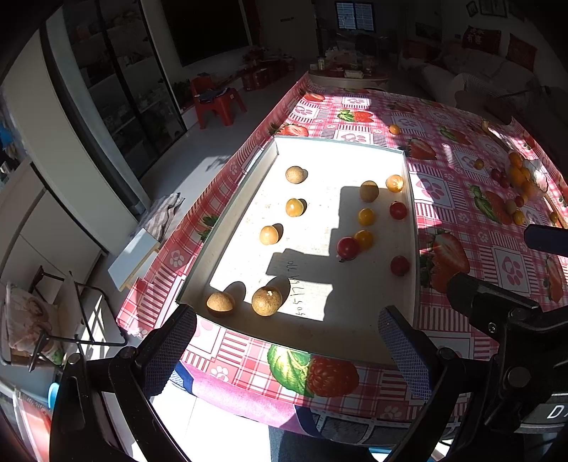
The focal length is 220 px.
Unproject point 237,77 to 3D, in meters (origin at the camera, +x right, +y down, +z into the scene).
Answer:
(-0.668, -2.271, 2.337)

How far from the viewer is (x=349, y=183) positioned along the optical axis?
0.938 ft

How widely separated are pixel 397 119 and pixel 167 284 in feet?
1.799

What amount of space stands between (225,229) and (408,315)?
0.211 metres

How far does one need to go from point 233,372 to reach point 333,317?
10.5cm

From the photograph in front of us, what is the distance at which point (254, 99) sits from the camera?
2.205m

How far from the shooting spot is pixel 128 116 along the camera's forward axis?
115.7 centimetres

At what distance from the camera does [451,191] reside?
26.1 cm

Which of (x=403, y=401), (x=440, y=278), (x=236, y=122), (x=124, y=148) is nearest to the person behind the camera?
(x=403, y=401)

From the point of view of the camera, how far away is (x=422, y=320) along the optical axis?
0.172m

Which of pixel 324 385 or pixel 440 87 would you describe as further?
pixel 440 87

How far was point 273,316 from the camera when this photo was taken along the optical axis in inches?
7.66

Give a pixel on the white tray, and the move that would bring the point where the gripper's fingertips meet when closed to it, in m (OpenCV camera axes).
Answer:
(341, 148), offset (0.084, -0.179, 0.174)

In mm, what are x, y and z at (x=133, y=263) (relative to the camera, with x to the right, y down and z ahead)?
(-640, 88, 754)

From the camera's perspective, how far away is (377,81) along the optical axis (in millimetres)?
1324

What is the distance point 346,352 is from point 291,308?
65 millimetres

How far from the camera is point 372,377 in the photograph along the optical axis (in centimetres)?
15.2

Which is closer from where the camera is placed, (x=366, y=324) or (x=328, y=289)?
(x=366, y=324)
